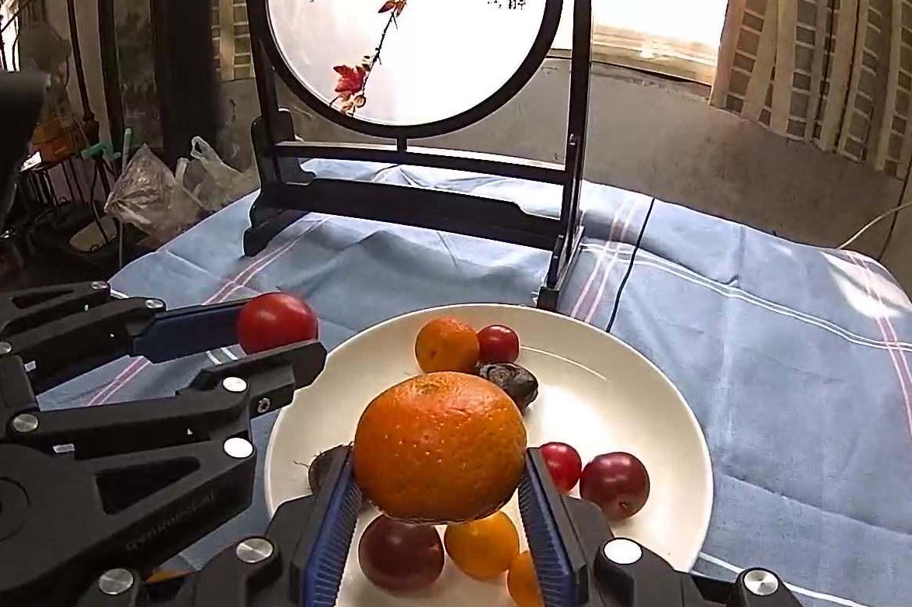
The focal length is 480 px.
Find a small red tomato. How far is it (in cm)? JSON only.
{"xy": [271, 320], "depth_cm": 16.4}
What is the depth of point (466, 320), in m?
0.353
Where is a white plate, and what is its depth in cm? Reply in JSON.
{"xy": [603, 398], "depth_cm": 31.0}
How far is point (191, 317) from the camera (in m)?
0.156
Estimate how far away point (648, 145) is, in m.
0.941
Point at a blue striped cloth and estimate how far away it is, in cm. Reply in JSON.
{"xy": [806, 366], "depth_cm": 33.3}
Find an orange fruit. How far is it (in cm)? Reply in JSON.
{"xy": [439, 443], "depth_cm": 9.9}
